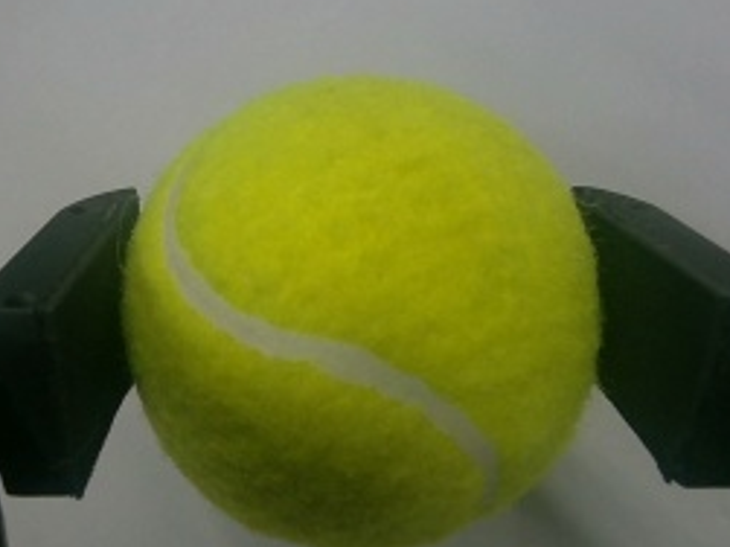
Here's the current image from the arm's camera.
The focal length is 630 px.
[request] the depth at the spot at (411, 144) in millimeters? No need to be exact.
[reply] 79 millimetres
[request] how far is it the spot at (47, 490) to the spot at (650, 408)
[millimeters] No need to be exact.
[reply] 76 millimetres
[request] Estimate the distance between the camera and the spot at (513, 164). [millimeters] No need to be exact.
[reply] 84 millimetres
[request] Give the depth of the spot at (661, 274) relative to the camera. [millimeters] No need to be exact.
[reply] 83 millimetres
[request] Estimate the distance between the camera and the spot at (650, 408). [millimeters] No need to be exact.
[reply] 86 millimetres
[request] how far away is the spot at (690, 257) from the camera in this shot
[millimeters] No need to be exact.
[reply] 82 millimetres
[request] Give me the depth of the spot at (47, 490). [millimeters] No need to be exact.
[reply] 73 millimetres
